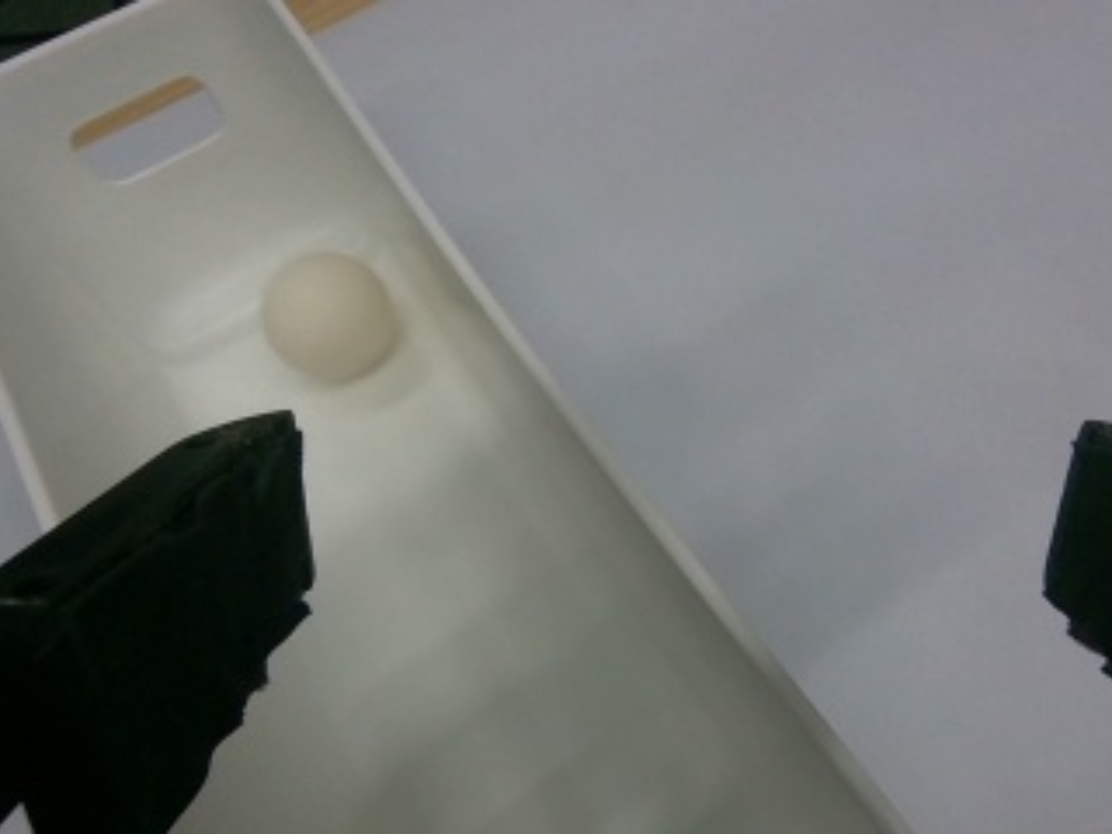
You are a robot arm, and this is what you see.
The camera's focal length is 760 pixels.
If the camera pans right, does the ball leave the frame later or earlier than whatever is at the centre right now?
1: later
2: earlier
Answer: 2
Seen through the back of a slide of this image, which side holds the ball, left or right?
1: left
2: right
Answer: 2
